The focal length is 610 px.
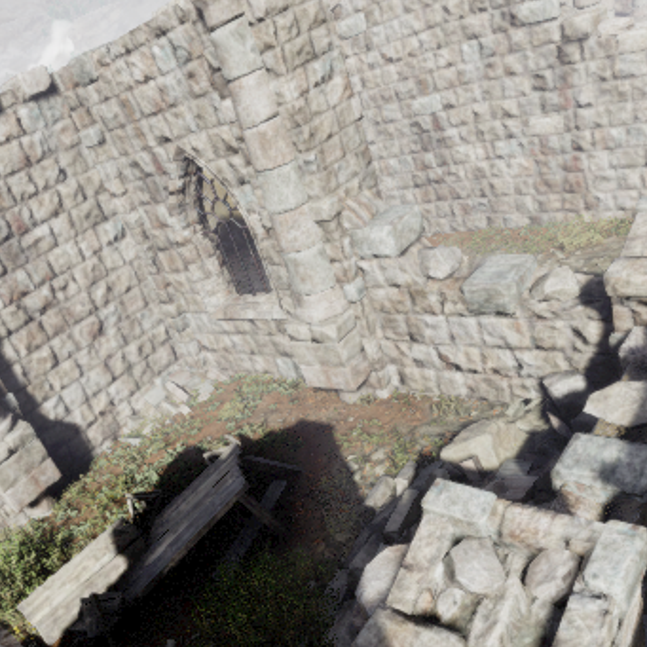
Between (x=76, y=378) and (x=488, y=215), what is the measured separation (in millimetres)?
10144

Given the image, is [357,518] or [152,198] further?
[152,198]

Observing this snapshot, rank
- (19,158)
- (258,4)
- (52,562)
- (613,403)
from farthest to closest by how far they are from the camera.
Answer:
1. (19,158)
2. (52,562)
3. (258,4)
4. (613,403)

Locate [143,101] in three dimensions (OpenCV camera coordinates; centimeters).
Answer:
(-305, -365, 1013)

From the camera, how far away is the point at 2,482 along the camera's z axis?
9.29 metres

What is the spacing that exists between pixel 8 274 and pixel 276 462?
574 centimetres

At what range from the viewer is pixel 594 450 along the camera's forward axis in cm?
595

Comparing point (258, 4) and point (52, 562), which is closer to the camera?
point (258, 4)

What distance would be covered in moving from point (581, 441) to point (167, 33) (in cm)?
774

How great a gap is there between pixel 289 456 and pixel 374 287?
297cm

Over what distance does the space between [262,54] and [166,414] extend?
23.4ft

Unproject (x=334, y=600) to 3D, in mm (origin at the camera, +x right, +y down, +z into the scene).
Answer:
(105, 3106, 6613)

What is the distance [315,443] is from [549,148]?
8.23 m

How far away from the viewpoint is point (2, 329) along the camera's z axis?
10026 mm

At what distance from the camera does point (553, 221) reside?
14.5 meters

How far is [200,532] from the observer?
7.42 meters

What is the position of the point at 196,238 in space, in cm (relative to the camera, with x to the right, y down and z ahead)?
(-249, -161, 1158)

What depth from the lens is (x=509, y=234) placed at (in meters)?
14.8

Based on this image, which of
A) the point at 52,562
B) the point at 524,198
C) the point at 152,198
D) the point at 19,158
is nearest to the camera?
the point at 52,562

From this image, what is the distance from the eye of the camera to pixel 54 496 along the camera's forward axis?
10.3 meters

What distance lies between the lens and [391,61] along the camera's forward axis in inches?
583

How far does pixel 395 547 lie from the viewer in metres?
4.71

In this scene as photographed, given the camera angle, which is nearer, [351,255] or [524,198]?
[351,255]
